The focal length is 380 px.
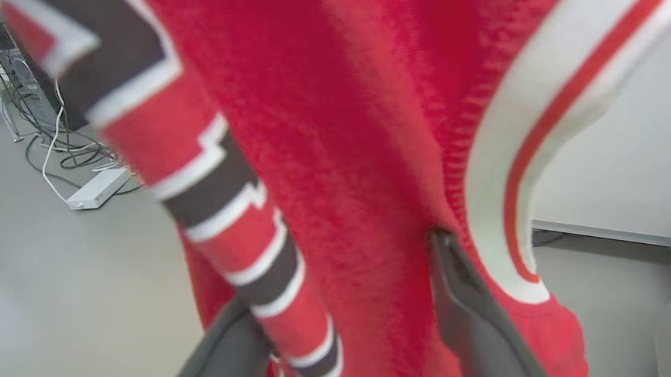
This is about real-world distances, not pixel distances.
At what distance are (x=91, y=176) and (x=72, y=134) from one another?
51.4cm

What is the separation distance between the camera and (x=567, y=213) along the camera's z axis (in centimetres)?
65.1

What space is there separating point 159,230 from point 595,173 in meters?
0.981

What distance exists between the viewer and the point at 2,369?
0.699 meters

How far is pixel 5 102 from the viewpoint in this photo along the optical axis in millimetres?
1701

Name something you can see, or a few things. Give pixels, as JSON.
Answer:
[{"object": "hanging cloth", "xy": [356, 174]}]

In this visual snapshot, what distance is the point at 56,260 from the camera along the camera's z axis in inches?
37.71

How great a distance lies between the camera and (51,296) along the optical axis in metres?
0.849

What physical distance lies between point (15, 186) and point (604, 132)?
1730mm

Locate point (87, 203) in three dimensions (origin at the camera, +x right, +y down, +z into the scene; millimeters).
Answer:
(-718, 47, 1143)

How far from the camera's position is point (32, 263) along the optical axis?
96.5 centimetres

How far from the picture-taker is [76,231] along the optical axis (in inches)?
41.27

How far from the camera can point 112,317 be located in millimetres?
767

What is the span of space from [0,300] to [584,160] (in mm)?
1233

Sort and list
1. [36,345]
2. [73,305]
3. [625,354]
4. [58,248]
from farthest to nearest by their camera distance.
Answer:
1. [58,248]
2. [73,305]
3. [36,345]
4. [625,354]

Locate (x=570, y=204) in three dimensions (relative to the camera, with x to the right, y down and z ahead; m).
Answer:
(0.420, 0.028, 0.638)

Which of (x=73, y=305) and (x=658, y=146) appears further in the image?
(x=73, y=305)

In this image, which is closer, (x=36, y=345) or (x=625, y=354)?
(x=625, y=354)
